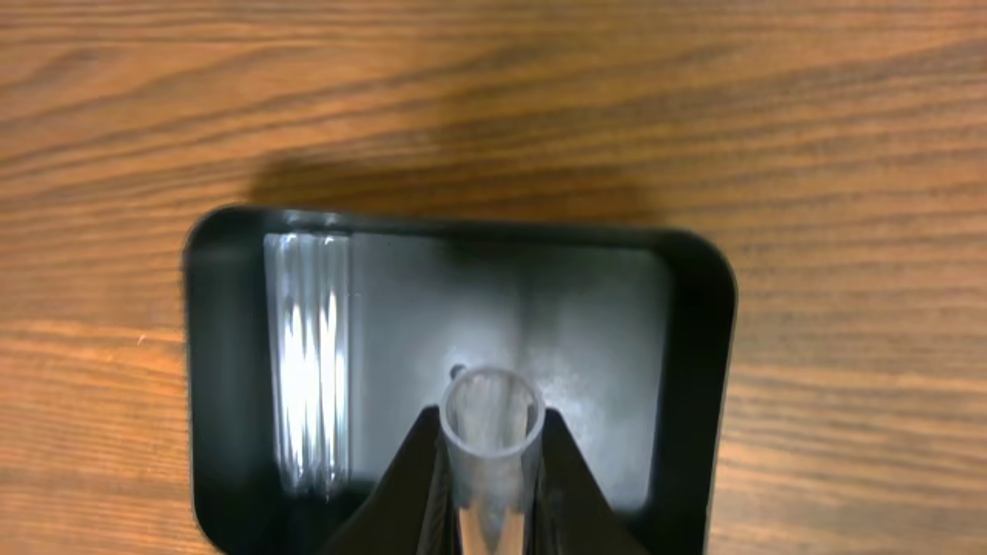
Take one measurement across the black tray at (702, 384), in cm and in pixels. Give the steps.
Real span ≈ 18.7 cm
Edge pixels: (190, 379), (723, 381)
Apparent span = √((723 − 190)² + (381 − 379)²) = 533 px
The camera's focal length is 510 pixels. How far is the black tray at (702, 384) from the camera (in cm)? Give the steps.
Depth = focal length × real span / apparent span = 510 × 18.7 / 533 = 17.9 cm
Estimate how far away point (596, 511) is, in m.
0.07
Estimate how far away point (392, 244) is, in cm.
20.9
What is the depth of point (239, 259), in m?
0.20
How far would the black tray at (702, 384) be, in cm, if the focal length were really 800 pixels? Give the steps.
Depth = focal length × real span / apparent span = 800 × 18.7 / 533 = 28.1 cm
